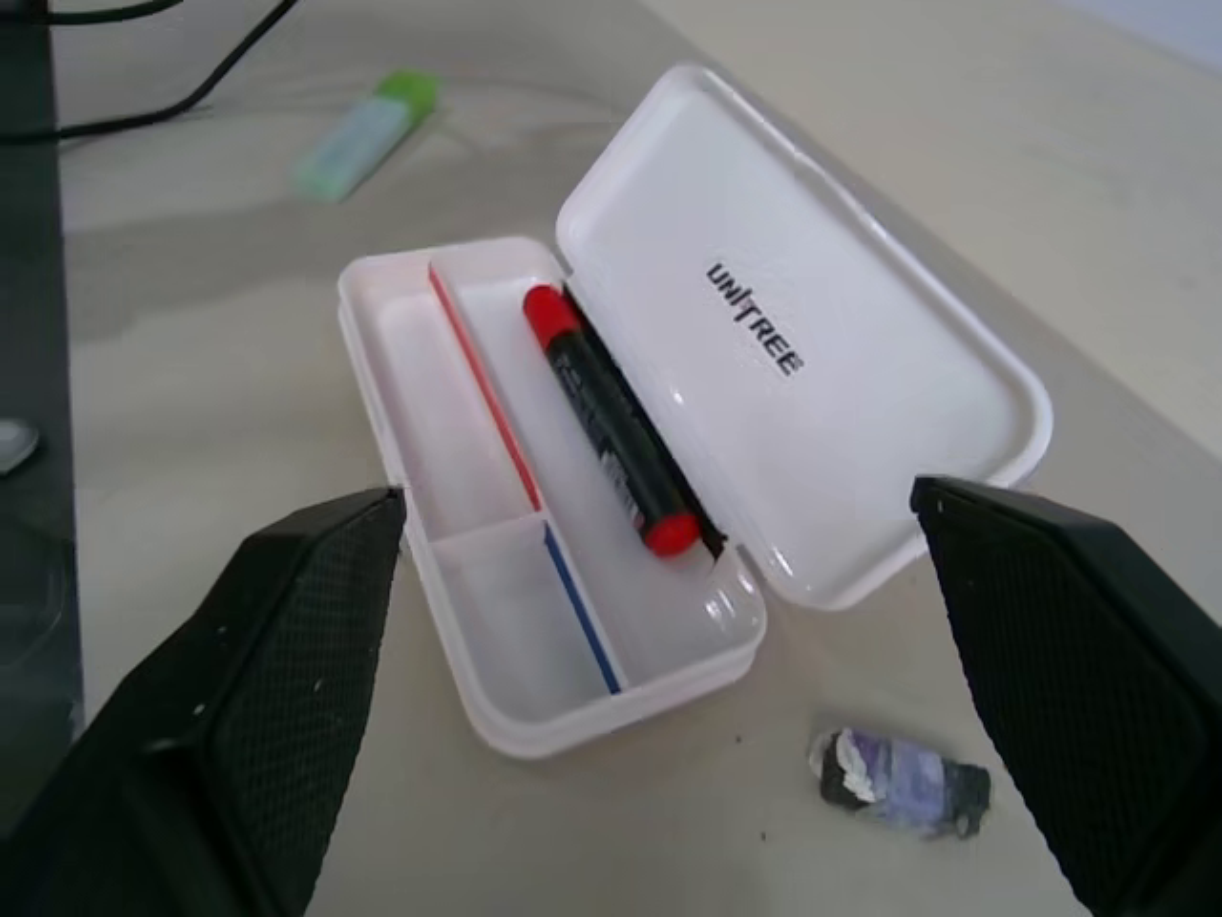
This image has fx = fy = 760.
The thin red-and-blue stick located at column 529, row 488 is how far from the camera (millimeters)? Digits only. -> 237
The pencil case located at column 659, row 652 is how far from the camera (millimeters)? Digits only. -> 209
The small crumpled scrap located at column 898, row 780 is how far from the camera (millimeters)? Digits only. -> 180
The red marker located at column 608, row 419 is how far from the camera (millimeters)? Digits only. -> 240
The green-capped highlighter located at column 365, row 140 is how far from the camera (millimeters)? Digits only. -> 374
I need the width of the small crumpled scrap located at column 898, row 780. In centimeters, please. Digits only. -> 2.1
